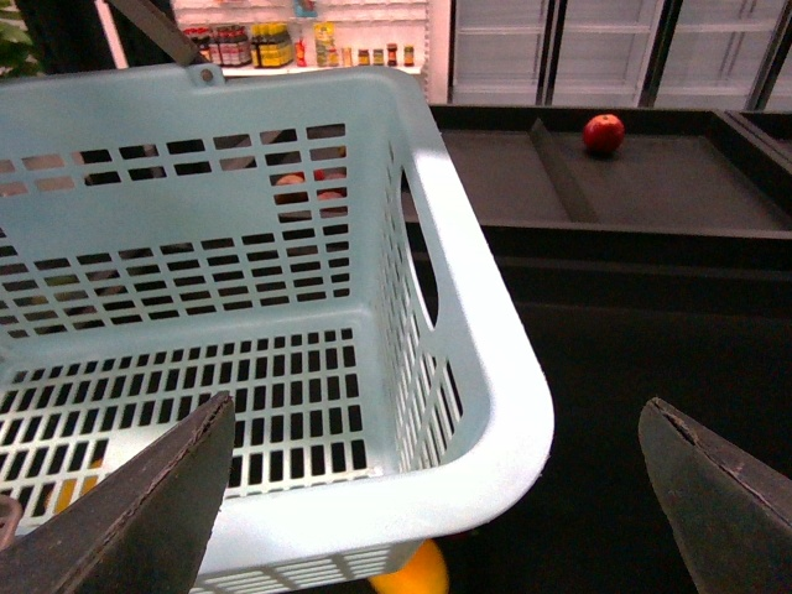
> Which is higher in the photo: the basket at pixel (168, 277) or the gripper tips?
The basket at pixel (168, 277)
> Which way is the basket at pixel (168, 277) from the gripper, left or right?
Left
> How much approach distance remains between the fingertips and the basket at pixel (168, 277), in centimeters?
25.7cm
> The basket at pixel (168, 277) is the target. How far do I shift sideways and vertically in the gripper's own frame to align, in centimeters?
Left: 18.3cm, then down: 10.1cm
